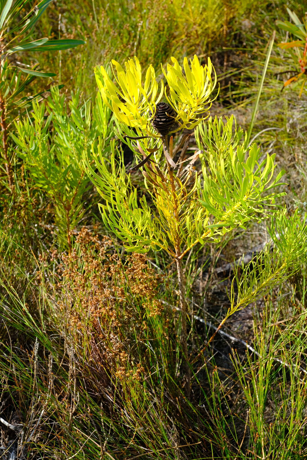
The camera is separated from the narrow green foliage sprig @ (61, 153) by 105 centimeters.
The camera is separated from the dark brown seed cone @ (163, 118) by 67 centimeters.
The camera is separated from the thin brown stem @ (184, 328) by 87 centimeters.
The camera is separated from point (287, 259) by 82 centimeters.
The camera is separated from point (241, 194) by 65 centimeters.
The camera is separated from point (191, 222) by 79 centimeters.
